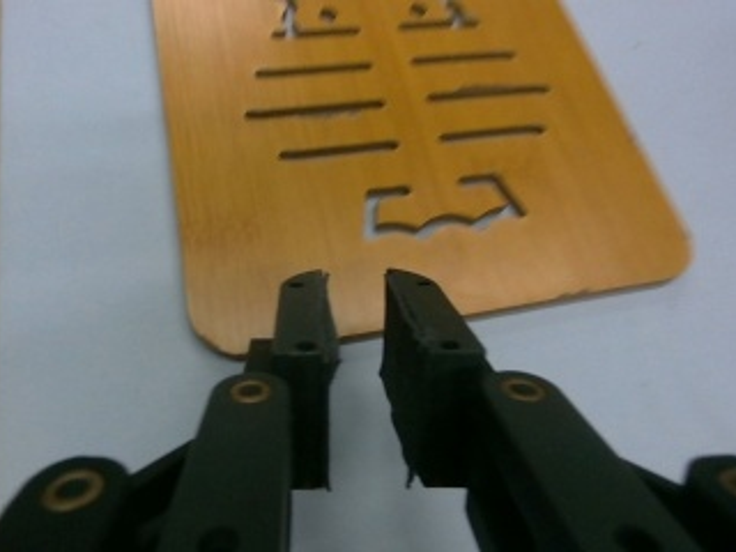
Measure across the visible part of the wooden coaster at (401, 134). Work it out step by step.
True span ~ 13.7 cm
Edges: (175, 179), (623, 127)
Span in pixels = sqrt((623 - 175)**2 + (179 - 127)**2) = 451 px
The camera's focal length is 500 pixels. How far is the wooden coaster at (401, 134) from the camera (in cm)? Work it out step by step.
Distance from the camera = focal length * true span / span in pixels = 500 * 13.7 / 451 = 15.2 cm
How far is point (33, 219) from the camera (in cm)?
12.7
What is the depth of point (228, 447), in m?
0.06
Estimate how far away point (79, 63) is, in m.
0.15
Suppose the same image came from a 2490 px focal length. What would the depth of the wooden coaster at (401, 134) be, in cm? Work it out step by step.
Distance from the camera = focal length * true span / span in pixels = 2490 * 13.7 / 451 = 75.6 cm
